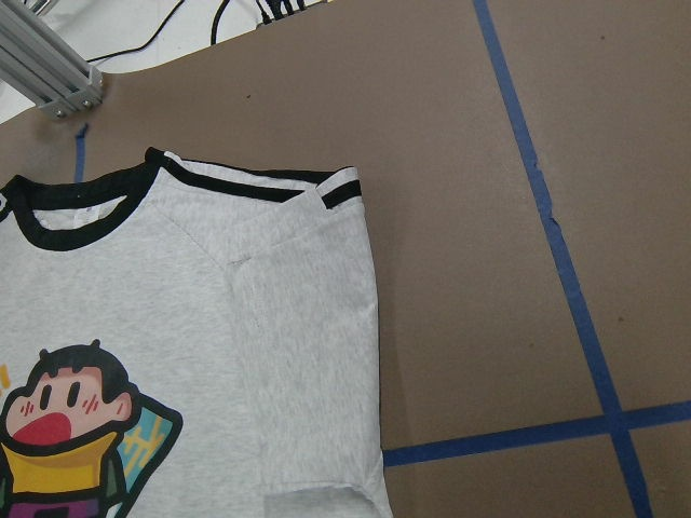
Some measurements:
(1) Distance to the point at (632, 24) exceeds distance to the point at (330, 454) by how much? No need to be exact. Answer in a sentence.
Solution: Compared with the point at (330, 454), the point at (632, 24) is farther from the lens by 5 centimetres.
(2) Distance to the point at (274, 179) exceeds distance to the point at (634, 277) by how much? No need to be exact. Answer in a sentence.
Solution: Compared with the point at (634, 277), the point at (274, 179) is farther from the lens by 11 centimetres.
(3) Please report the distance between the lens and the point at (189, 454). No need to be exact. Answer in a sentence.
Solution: In this image, the depth of the point at (189, 454) is roughly 35 centimetres.
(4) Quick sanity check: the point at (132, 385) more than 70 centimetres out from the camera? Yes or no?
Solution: No
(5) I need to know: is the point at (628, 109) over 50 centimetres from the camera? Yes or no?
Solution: No
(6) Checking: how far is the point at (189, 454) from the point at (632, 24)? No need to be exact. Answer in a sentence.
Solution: The distance of the point at (189, 454) from the point at (632, 24) is about 45 centimetres.
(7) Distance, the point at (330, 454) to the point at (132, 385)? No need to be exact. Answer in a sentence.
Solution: A string stretched from the point at (330, 454) to the point at (132, 385) would measure 17 centimetres.
